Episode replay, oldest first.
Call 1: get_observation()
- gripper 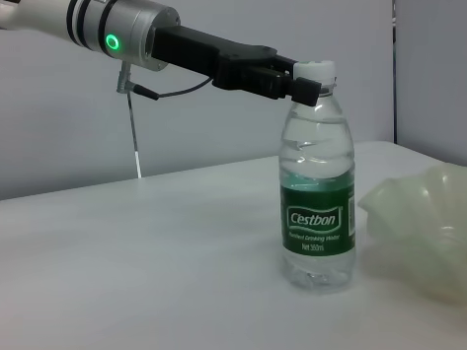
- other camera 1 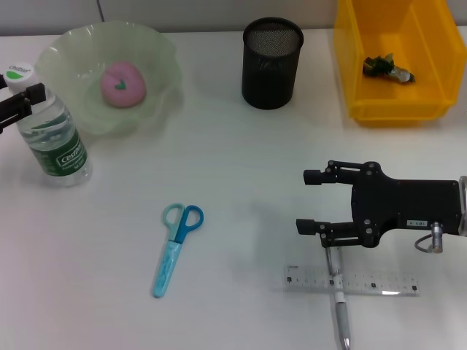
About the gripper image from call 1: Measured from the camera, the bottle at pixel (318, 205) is 457 mm away.
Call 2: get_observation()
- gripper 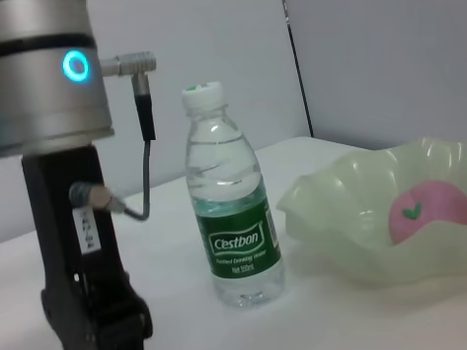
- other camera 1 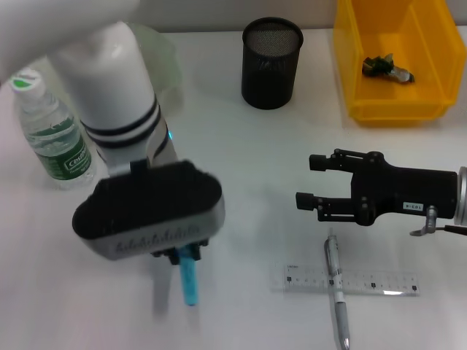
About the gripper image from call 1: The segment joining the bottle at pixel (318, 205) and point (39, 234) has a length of 356 mm.
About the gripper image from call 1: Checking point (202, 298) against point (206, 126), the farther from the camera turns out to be point (206, 126).
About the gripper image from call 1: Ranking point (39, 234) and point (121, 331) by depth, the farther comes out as point (39, 234).
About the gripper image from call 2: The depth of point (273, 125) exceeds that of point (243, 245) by 478 mm.
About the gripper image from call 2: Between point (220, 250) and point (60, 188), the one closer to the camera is point (60, 188).
